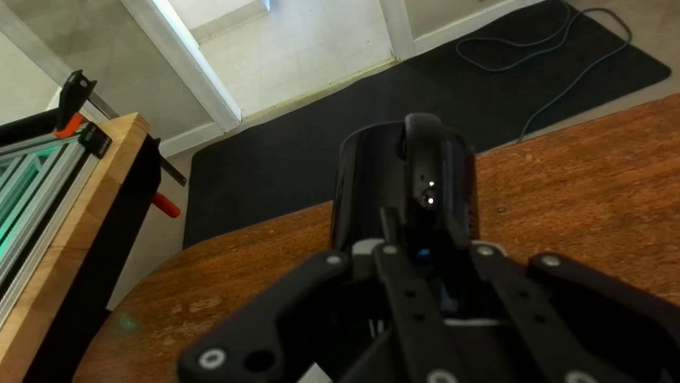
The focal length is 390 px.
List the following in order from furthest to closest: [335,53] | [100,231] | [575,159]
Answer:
[335,53] → [100,231] → [575,159]

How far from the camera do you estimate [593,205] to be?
11.97 inches

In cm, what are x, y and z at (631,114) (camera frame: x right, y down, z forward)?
(25.1, -6.9, 33.9)

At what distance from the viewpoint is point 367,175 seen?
169mm

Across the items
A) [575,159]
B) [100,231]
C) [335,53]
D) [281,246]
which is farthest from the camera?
[335,53]

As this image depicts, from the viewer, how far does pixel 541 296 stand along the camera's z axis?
9.8 centimetres

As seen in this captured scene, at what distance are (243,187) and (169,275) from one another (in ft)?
3.959

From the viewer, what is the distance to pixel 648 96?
1.184 meters

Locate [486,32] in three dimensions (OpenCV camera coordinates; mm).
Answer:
(598, -670, 1629)

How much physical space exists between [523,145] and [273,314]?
0.329 meters

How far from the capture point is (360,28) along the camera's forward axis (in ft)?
5.687

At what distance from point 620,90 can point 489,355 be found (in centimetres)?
146.9

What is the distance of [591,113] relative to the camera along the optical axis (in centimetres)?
121.9

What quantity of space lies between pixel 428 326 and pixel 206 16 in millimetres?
1955

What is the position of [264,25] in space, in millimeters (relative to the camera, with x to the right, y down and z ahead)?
(-366, -775, 1808)

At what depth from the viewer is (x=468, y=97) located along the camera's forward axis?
1441 mm

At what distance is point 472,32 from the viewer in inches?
65.50

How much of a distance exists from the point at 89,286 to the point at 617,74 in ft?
4.996

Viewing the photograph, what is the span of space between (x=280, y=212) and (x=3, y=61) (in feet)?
4.343

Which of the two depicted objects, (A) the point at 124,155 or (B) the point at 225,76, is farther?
(B) the point at 225,76

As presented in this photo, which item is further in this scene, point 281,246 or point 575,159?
point 281,246

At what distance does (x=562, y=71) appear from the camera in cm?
136.3
